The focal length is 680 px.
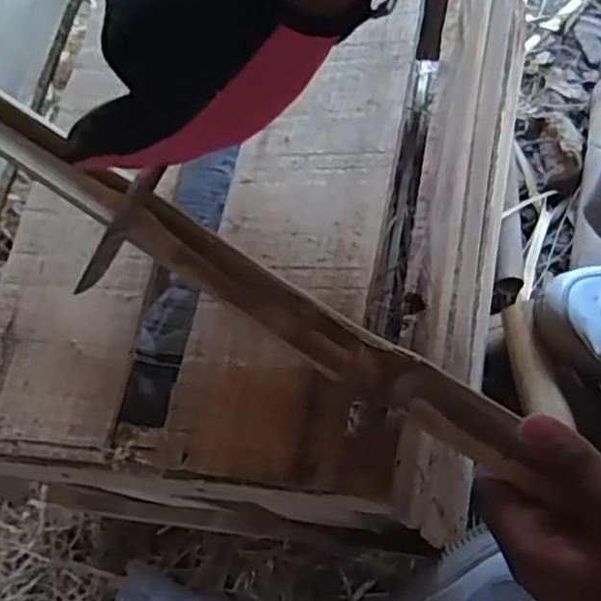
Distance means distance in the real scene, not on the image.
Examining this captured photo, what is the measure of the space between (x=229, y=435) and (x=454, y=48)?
0.838 feet

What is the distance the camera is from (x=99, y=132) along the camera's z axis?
34.8 centimetres

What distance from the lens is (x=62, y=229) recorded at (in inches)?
16.62

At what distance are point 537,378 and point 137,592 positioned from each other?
417 mm

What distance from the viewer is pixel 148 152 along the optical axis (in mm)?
338

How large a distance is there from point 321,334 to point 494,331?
0.393 m

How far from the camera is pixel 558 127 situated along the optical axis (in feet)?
2.630

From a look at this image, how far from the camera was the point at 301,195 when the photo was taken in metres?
0.384

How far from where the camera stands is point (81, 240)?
1.355ft

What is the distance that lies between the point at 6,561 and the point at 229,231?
0.498 meters

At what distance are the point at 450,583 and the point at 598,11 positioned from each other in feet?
2.613

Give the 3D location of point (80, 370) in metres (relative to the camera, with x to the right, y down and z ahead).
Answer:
(-0.110, 0.039, 0.379)

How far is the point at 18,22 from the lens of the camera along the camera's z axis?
522 millimetres

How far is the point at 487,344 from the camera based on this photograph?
0.668 m

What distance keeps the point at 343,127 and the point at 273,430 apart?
17.6 centimetres

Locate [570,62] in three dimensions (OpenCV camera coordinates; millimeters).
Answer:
(360, -308, 896)

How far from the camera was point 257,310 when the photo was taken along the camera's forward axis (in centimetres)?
33.8

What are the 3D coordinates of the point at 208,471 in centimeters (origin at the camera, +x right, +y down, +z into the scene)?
(-4.1, 8.4, 33.1)
